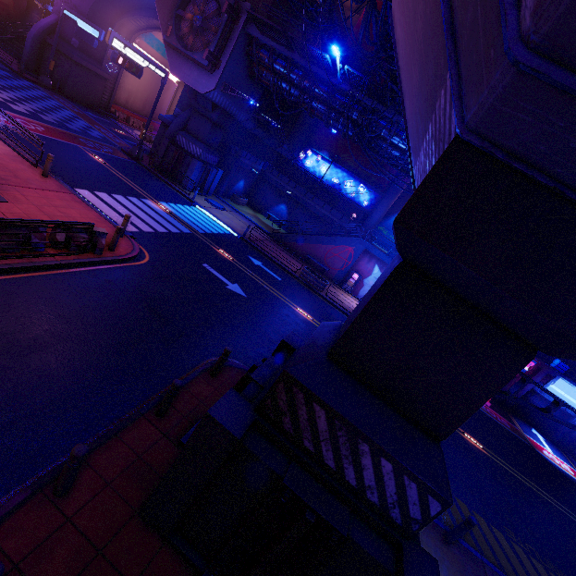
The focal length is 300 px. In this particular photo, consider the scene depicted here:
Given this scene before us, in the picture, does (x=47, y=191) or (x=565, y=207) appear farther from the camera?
(x=47, y=191)

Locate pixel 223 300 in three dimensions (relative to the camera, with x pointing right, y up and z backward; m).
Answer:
(-2.96, -0.57, -13.62)

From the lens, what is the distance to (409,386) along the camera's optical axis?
4.42 m

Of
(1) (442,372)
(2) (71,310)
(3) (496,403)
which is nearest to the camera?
(1) (442,372)

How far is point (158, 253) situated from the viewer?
1393cm

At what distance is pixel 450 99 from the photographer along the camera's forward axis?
3.48 metres

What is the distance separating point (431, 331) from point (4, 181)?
51.2 feet

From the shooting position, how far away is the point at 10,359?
20.8 feet

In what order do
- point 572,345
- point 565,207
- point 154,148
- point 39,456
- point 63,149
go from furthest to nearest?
point 154,148, point 63,149, point 39,456, point 572,345, point 565,207

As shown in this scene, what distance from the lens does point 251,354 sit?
11.2m

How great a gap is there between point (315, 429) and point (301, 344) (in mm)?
3242

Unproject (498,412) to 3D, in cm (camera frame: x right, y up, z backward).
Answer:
(1632, -968, -2259)

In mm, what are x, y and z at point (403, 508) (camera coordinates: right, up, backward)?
(1681, -3213, -4240)

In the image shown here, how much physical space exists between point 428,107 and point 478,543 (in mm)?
12669

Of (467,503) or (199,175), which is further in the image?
(199,175)

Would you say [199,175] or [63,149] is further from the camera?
[199,175]

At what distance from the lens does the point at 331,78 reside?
19225 millimetres

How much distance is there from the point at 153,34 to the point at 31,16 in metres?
23.7

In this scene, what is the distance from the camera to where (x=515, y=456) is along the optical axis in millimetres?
17150

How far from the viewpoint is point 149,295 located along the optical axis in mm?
10862

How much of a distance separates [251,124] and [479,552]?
34.1 metres

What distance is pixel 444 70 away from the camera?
3.58 meters

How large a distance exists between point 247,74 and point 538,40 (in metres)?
26.8
